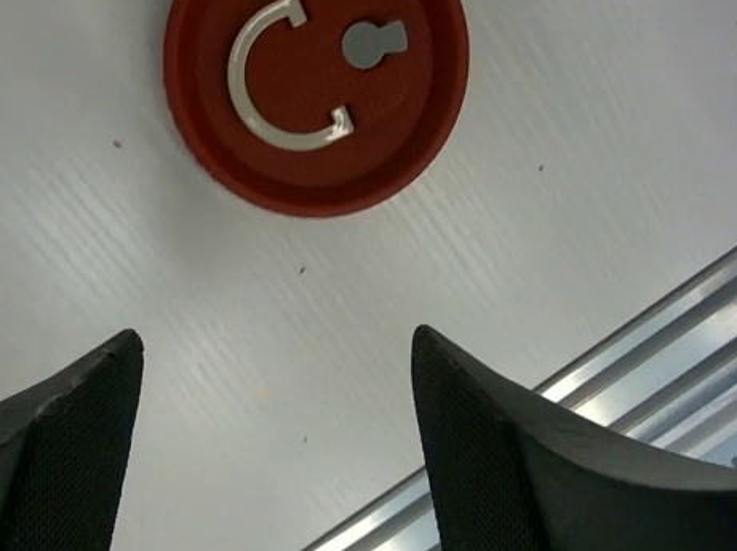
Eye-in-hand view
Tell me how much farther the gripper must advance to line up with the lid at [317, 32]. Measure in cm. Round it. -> 13 cm from the fingertips.
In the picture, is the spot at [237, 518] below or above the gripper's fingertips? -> The spot at [237, 518] appears below the gripper's fingertips in the picture.
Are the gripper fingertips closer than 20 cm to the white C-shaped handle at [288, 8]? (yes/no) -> Yes.
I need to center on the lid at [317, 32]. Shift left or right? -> Right, as far as I can tell.
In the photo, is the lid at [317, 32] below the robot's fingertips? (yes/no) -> No.
